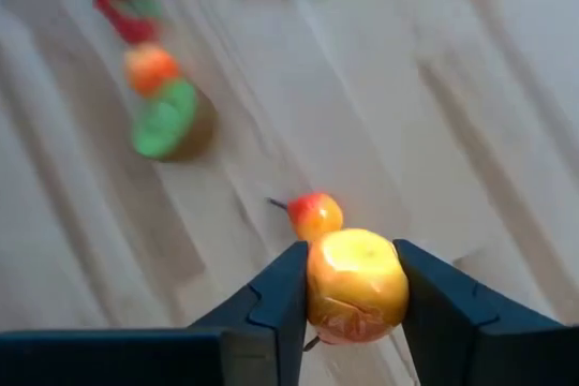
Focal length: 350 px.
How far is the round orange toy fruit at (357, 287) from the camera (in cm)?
9.0
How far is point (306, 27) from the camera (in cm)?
21.6
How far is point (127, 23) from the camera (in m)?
0.22
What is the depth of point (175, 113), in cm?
19.4
